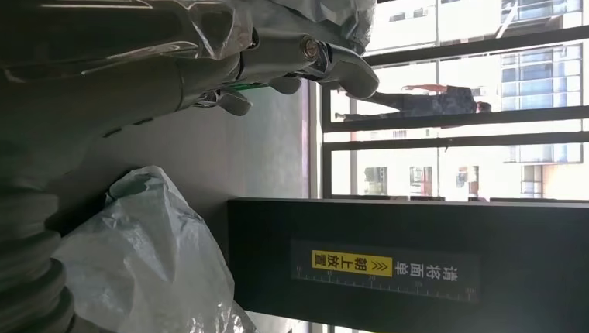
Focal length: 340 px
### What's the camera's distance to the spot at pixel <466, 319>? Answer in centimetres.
31 cm

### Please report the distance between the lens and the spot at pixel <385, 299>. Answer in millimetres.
338 mm

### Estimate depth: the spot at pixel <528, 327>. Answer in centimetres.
29 cm

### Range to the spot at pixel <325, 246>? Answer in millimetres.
365 mm

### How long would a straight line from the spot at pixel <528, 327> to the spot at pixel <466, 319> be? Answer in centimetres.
5 cm

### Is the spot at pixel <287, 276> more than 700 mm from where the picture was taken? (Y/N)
N

